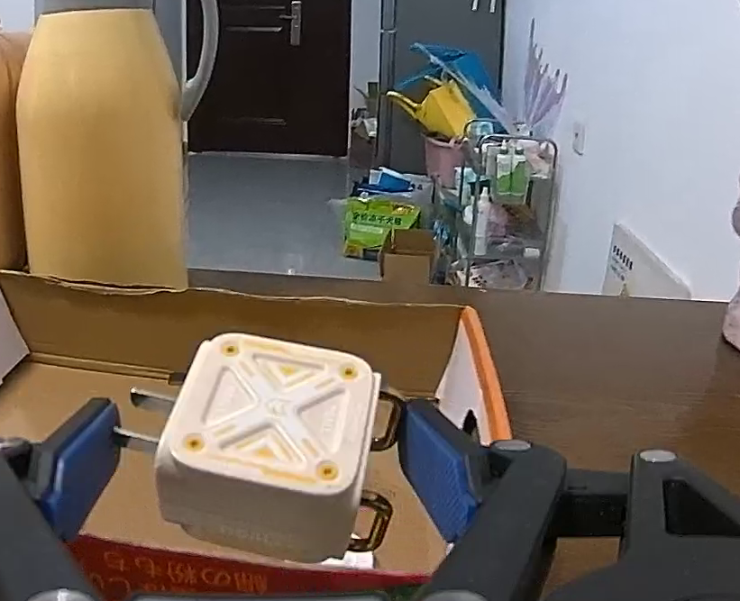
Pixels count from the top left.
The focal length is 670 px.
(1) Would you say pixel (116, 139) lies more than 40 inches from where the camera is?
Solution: No
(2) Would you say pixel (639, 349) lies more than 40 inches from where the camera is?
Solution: No
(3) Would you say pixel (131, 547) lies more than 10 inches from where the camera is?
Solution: No
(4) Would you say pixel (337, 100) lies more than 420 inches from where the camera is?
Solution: No
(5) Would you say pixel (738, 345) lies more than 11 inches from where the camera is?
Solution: Yes
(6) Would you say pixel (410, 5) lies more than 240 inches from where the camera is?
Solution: No
